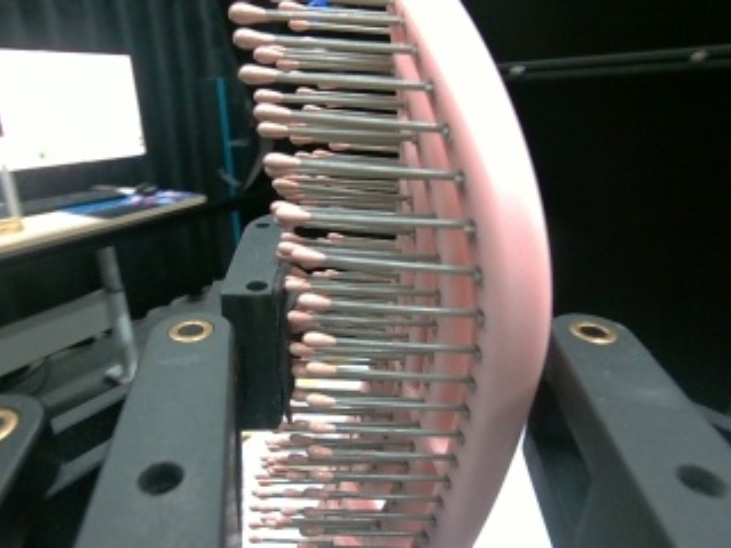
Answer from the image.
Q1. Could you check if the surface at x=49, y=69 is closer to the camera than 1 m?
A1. No

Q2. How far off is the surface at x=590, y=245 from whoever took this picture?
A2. 1.18 m

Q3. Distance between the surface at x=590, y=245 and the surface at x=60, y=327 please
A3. 1.63 m

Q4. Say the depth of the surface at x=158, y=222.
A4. 1.23 m

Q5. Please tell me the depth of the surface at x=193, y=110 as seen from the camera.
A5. 2.40 m

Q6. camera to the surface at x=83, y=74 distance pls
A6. 1.52 m

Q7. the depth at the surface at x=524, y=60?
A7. 1.15 m

